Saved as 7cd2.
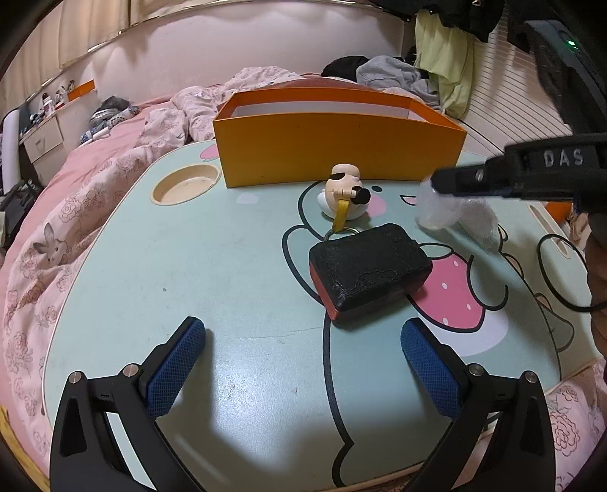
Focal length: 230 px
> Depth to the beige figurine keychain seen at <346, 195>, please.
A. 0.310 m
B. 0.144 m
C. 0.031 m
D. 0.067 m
B
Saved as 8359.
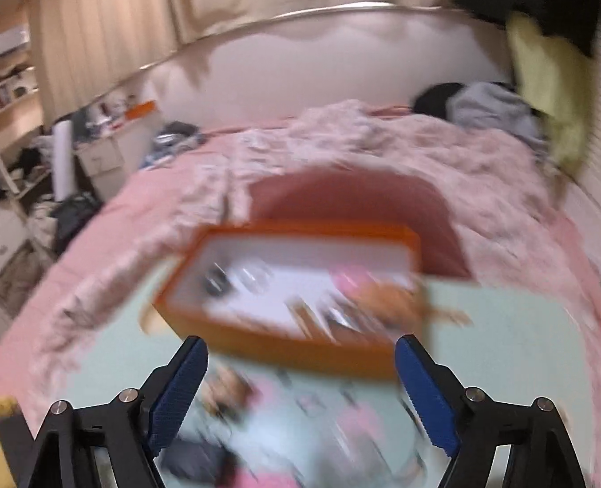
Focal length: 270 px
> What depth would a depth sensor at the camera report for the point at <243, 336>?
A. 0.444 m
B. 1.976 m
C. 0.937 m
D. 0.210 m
D
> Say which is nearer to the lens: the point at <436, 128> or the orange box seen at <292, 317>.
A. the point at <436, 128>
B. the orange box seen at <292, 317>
B
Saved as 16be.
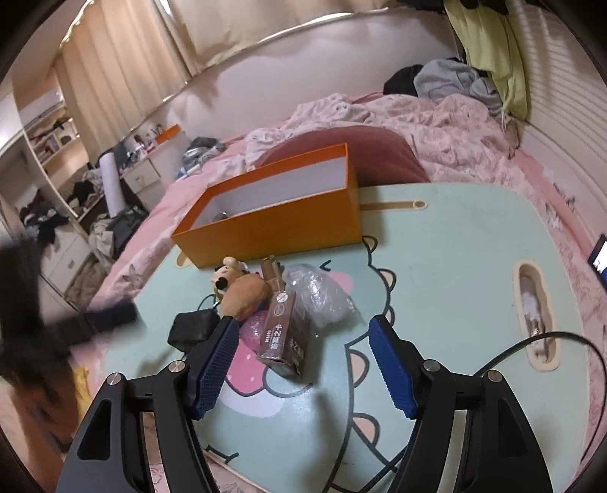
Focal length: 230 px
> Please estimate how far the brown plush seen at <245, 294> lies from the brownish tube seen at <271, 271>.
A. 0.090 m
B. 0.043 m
B
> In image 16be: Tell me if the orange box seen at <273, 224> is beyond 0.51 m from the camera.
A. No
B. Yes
A
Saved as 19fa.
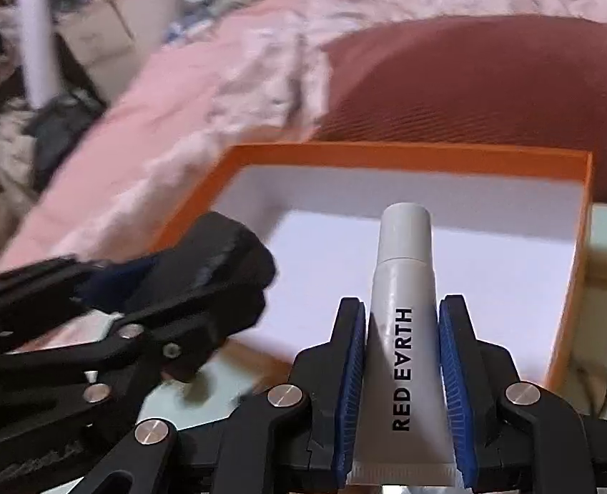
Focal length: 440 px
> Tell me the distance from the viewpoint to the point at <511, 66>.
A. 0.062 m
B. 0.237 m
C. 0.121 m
B
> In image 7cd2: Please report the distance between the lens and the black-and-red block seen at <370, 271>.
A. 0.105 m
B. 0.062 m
A
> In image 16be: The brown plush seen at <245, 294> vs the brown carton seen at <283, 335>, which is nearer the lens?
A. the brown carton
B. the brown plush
A
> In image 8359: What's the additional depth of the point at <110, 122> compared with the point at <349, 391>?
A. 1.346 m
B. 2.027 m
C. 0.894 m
C
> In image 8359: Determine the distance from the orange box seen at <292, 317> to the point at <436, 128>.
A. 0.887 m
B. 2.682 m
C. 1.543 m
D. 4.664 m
A
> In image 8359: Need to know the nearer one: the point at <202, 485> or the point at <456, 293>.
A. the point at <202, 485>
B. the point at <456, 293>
A
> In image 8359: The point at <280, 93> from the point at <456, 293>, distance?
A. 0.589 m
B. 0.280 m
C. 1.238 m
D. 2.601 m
C
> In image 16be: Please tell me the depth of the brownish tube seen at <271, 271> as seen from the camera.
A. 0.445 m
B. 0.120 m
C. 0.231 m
C
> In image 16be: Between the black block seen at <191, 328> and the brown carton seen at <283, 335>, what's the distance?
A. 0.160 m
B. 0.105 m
B
